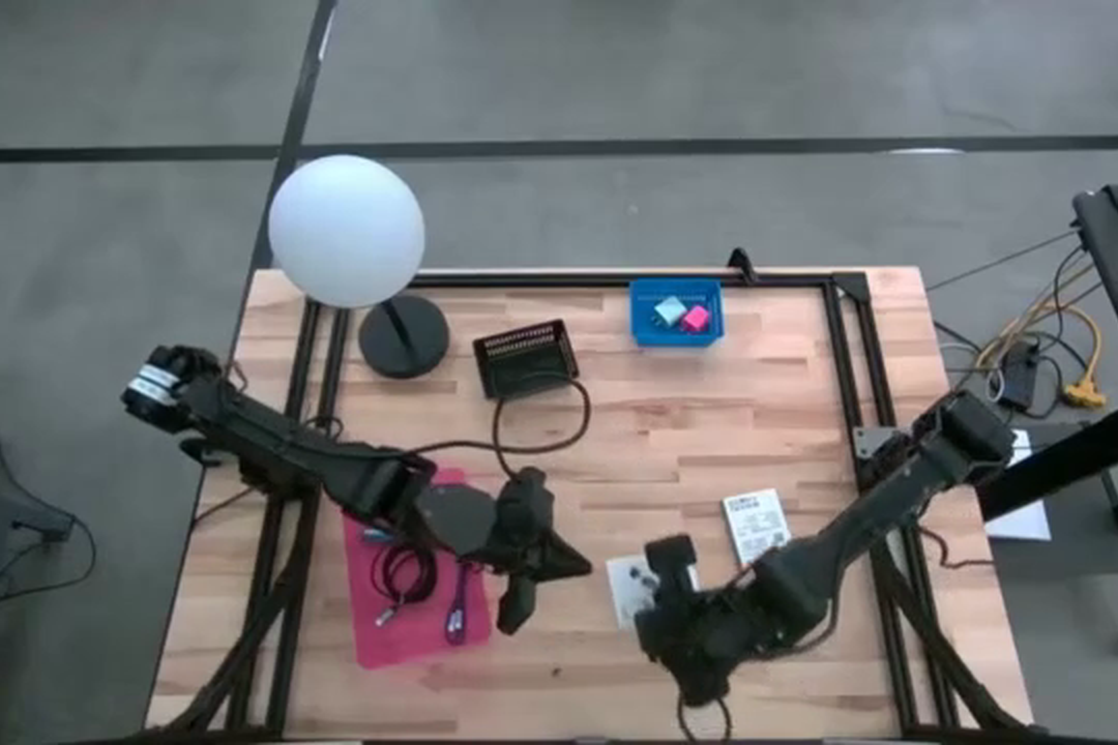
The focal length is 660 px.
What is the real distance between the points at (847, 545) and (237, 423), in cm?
59.2
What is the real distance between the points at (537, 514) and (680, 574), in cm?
22.6
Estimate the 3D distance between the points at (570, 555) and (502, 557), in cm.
8.3
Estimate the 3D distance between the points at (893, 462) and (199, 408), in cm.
83.8
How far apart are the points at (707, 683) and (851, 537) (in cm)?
19.3
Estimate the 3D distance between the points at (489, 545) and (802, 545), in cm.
30.5
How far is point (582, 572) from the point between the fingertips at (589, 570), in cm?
1.0
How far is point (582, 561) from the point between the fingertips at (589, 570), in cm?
1.5
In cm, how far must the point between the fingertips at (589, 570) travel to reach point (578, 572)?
1.5
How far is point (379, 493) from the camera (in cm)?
64.0
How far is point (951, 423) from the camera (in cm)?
66.6
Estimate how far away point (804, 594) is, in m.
0.611
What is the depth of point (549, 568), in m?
0.707
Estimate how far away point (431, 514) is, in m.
0.584
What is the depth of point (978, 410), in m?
0.662
